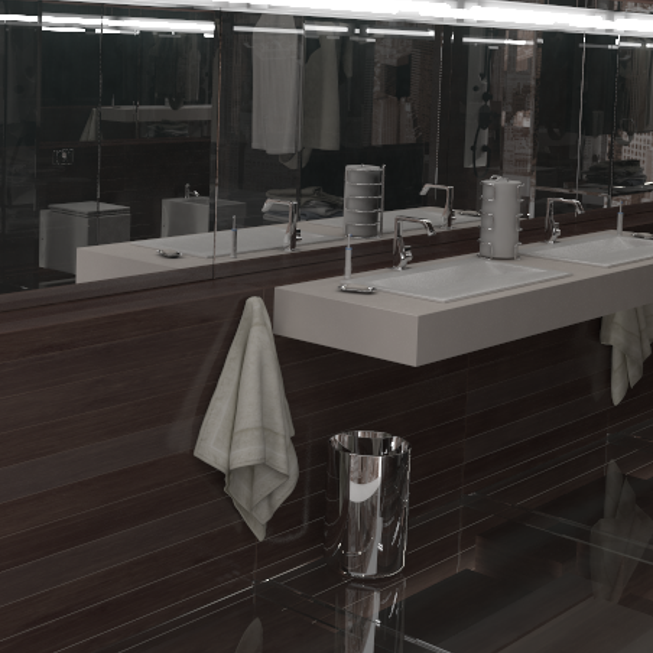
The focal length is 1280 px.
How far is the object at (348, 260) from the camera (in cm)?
371.2
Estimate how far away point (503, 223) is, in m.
4.13
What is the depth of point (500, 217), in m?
4.13
